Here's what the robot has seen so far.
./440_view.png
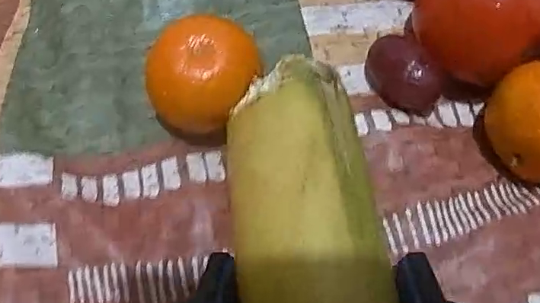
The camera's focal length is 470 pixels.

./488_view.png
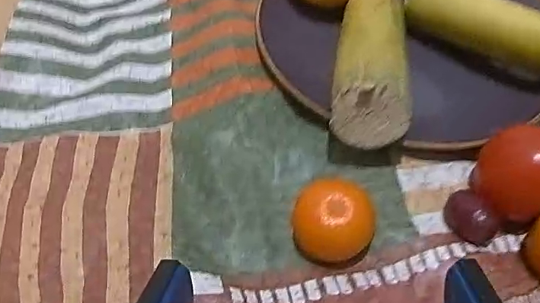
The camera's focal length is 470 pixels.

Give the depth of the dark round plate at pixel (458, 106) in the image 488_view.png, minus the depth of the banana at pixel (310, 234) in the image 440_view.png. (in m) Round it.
0.15 meters.

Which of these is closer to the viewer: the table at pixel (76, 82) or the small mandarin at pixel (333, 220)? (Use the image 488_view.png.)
The small mandarin.

